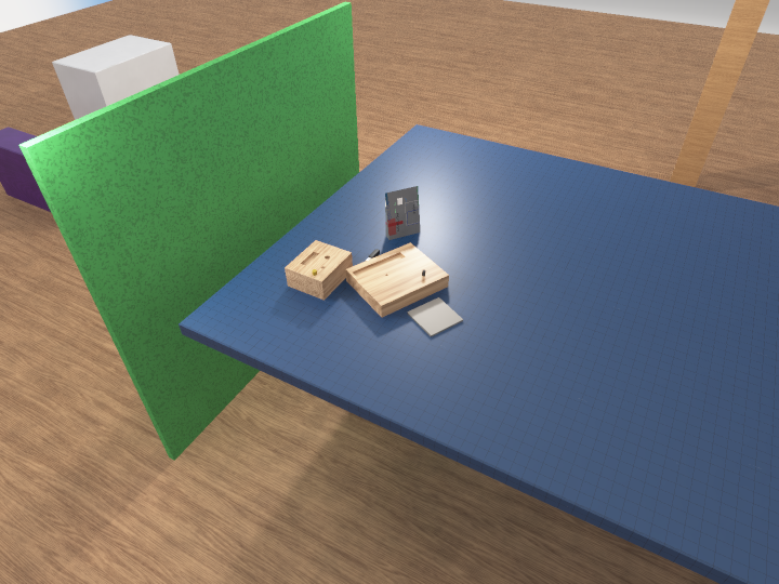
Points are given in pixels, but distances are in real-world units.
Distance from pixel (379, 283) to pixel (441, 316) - 13.3 cm
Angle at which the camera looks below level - 41 deg
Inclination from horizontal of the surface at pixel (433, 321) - 0 deg
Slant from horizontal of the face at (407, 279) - 0 deg
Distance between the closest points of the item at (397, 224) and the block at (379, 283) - 6.2 cm
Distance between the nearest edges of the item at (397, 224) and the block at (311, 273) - 12.7 cm
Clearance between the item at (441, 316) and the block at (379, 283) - 1.8 cm
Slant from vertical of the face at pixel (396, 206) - 10 deg
